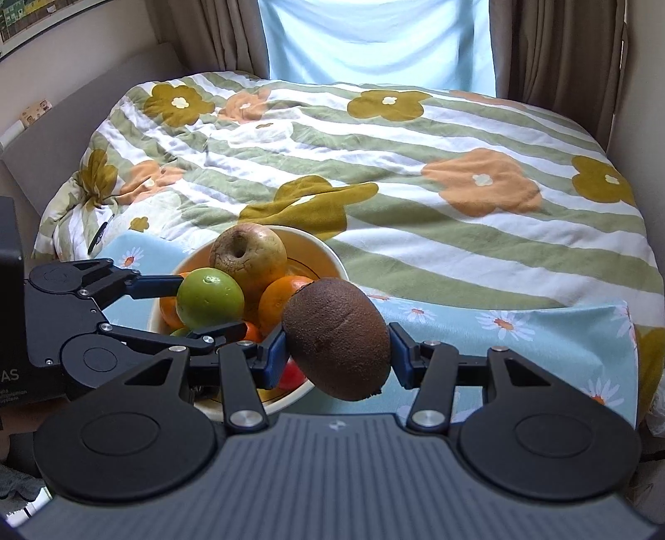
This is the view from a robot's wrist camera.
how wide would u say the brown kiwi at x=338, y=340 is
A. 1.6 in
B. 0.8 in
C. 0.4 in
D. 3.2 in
A

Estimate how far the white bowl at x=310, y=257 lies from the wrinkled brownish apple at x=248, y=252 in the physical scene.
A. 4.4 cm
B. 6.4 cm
B

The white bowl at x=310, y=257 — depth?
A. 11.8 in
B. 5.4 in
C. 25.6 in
A

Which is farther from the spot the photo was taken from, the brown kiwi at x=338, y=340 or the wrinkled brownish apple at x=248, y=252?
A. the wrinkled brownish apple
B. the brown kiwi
A

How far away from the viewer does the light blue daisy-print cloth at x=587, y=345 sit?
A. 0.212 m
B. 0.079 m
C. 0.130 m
A

